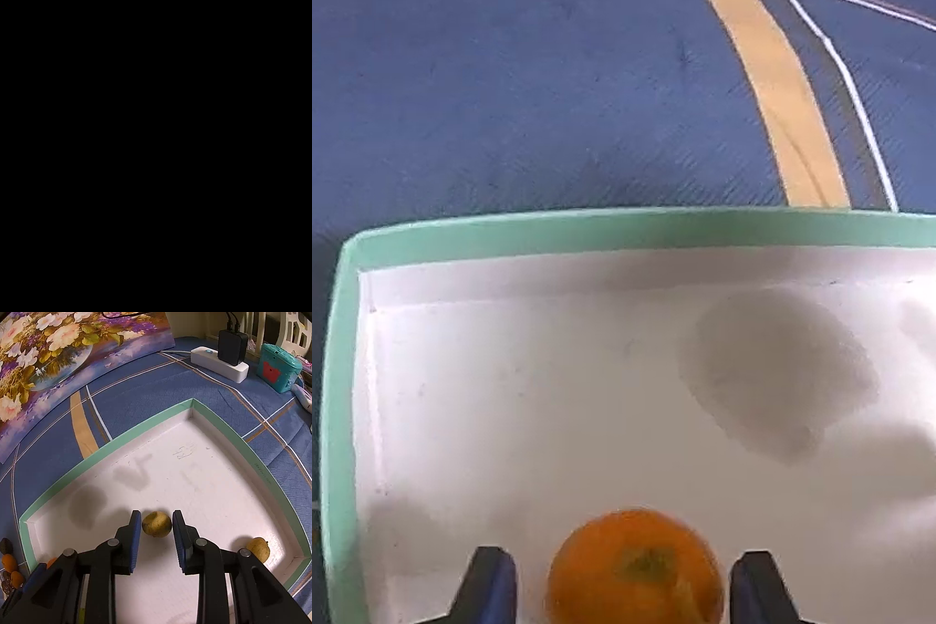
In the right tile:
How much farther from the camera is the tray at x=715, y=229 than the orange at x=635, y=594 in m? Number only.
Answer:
0.060
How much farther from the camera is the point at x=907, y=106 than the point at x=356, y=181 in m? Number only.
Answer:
0.080
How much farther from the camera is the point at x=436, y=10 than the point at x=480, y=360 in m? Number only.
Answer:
0.063
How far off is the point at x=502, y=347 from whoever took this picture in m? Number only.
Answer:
0.169
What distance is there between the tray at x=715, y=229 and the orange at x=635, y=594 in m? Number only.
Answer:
0.097
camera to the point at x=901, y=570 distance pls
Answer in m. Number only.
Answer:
0.164
